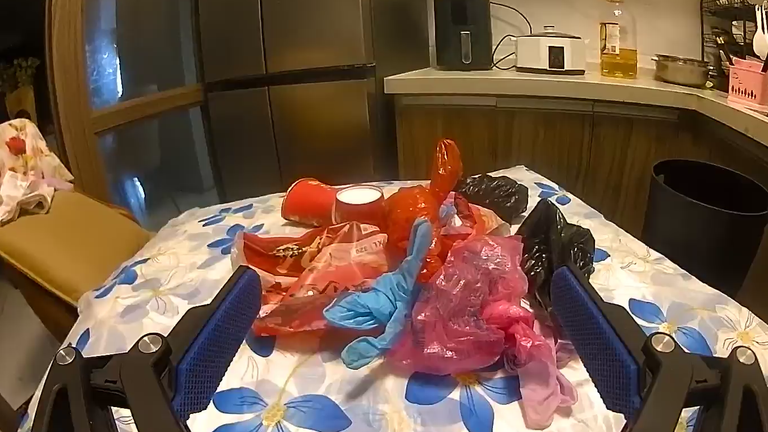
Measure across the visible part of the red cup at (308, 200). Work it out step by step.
Actual size ≈ 6.5 cm
Edge pixels: (304, 223), (313, 178)
Size in pixels = √((313 - 304)² + (223 - 178)²) = 46 px
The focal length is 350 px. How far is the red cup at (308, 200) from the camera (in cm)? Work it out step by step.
Distance = focal length × actual size / size in pixels = 350 × 6.5 / 46 = 49.5 cm
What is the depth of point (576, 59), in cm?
109.3
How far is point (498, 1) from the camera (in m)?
1.350
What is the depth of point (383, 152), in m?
1.080
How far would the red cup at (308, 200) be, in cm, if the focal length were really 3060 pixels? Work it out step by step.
Distance = focal length × actual size / size in pixels = 3060 × 6.5 / 46 = 432.4 cm
